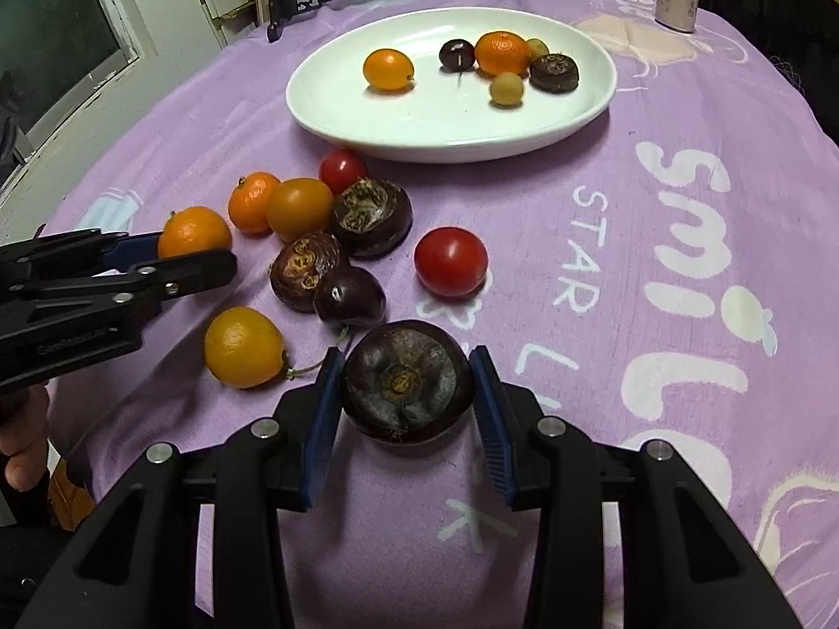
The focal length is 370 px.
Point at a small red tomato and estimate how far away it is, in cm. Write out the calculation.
Position in the image: (450, 257)
Edge pixels: (414, 262), (487, 262)
Size in the image = 487 - 414 = 73 px
Real size: about 3.1 cm
Depth = focal length * real size / size in the image = 370 * 3.1 / 73 = 15.7 cm
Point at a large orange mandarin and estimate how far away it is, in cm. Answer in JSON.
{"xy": [501, 51], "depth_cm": 24.8}
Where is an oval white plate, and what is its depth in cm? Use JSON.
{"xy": [447, 120], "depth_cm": 24.4}
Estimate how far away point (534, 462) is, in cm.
6.9
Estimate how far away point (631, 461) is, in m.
0.068
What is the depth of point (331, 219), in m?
0.186
